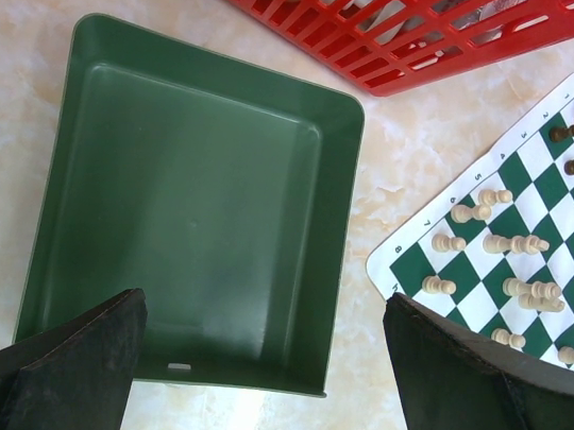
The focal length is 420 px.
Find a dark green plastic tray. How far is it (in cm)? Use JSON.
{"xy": [201, 179], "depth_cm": 30.2}
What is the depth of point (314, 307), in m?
0.299
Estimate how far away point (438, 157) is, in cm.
37.1
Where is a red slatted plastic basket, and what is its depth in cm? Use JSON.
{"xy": [437, 45], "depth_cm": 24.3}
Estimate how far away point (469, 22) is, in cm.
22.4
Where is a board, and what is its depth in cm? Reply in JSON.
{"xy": [524, 164], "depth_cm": 40.3}
